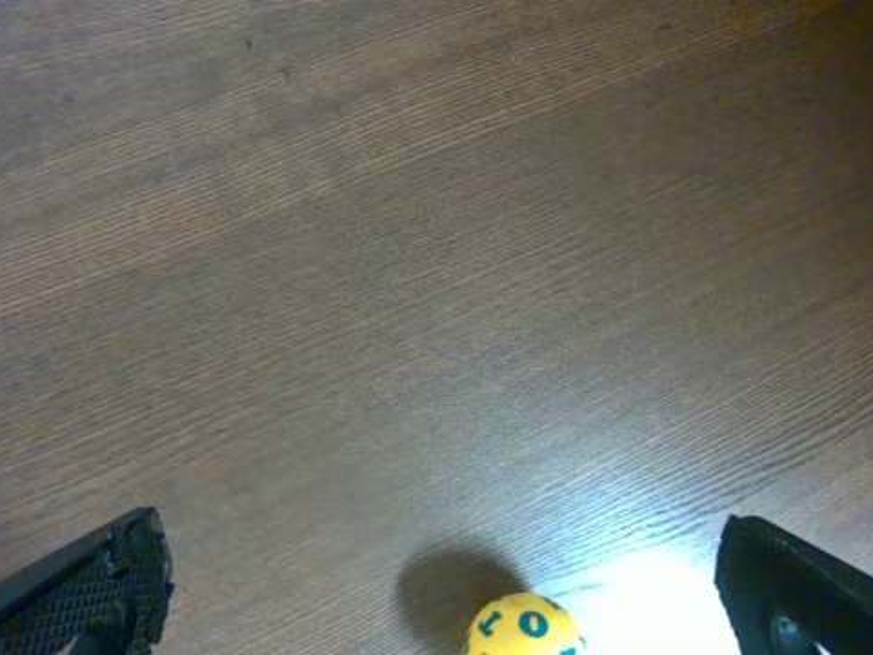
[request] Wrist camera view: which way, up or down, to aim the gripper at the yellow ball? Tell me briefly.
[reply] It has to go down to point at the yellow ball.
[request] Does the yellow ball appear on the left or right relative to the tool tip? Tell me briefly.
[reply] Right!
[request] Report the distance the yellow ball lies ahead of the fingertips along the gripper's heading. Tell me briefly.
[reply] About 12.6 centimetres.
